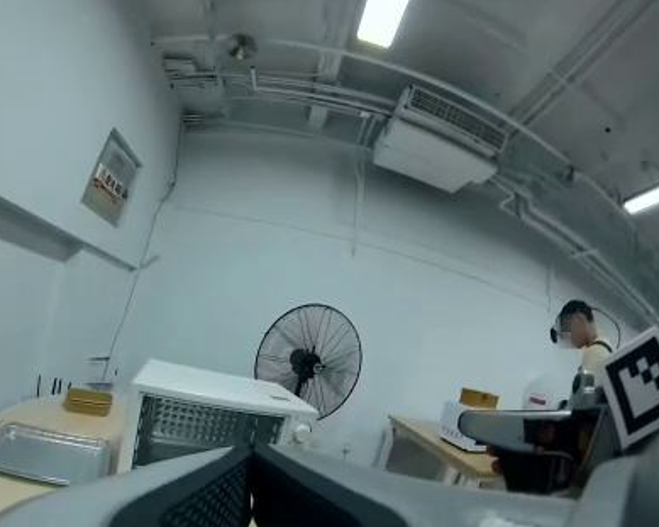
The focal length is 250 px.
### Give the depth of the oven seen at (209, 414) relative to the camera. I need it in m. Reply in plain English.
Relative to the camera, the oven seen at (209, 414) sits at a depth of 0.61 m.

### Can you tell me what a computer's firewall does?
A firewall monitors network traffic and blocks connections that its rules don't allow.

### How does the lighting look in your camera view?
Fairly dim and cool, with bright ceiling lights

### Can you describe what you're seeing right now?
I see a white-walled room with a large black fan, a white countertop oven, wooden tables holding various items, and a person wearing a headset on the right.

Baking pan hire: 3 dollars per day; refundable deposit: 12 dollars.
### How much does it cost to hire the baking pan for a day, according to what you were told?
Hiring the baking pan costs 3 dollars per day.

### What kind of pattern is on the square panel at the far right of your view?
A black and white blocky marker

